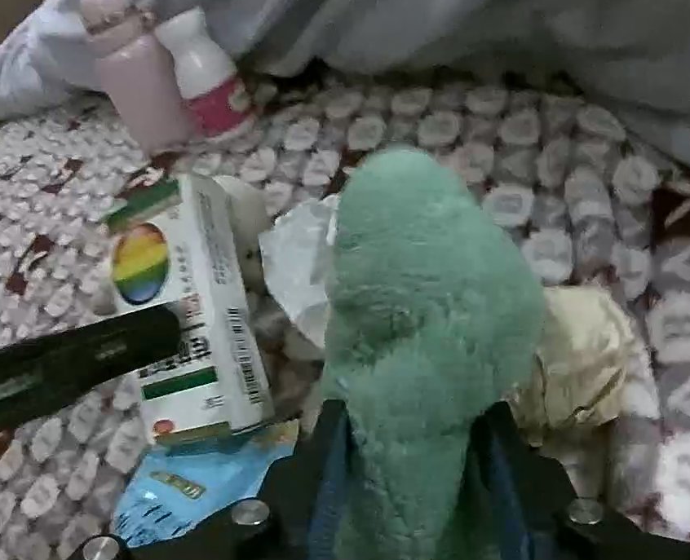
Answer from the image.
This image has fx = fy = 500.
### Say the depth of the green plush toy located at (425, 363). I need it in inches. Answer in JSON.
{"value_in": 4.4}

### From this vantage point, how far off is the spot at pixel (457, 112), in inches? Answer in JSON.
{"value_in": 11.1}

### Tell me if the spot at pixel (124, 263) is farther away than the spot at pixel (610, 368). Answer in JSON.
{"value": true}

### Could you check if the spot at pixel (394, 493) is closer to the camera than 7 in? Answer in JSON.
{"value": true}

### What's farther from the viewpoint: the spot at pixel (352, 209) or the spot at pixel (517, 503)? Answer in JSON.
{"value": "spot at pixel (352, 209)"}

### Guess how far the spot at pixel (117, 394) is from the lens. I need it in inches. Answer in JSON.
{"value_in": 9.9}

